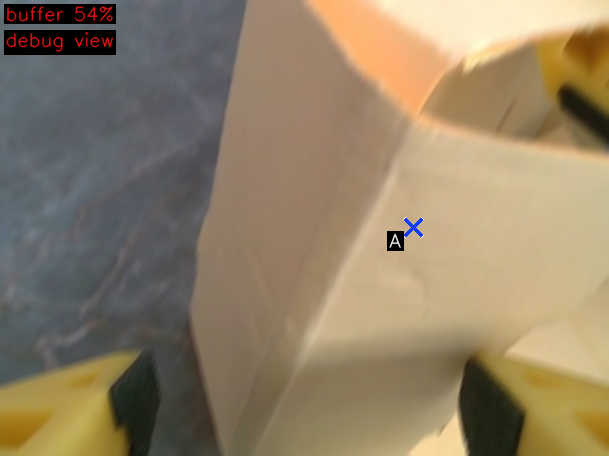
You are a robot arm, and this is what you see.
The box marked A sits 2 inches from the gripper's fingertips.
